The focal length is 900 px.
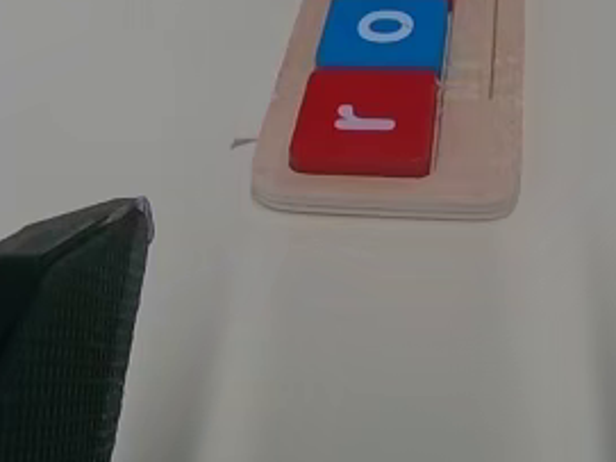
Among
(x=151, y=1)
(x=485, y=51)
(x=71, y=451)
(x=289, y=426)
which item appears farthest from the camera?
(x=151, y=1)

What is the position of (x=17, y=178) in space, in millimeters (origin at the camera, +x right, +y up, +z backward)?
(-68, 13, -217)

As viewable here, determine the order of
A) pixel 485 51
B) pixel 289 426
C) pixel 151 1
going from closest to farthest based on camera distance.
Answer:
pixel 289 426 < pixel 485 51 < pixel 151 1

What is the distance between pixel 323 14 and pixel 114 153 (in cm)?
6.7

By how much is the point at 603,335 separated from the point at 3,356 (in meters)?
0.123

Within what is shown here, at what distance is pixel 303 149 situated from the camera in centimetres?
19.9

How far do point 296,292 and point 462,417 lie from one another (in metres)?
0.043

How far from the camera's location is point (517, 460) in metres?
0.154

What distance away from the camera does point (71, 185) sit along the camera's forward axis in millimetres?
212

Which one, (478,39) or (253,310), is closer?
(253,310)

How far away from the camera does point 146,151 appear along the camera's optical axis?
0.711 feet

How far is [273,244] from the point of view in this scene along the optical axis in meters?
0.193

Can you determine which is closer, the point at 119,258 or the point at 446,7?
the point at 119,258

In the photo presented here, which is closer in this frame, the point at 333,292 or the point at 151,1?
the point at 333,292

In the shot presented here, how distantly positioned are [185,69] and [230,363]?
0.092m

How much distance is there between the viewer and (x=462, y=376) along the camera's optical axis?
0.543ft

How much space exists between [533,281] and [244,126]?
0.081 metres

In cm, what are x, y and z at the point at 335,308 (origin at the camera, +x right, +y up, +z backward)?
(0.6, -1.5, -18.0)

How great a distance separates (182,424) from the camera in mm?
168

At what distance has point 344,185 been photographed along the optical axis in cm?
19.6

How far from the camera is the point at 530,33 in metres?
0.226

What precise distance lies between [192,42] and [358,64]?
2.13 inches

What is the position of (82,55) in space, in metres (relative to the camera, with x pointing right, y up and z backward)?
(-0.061, 0.048, -0.245)
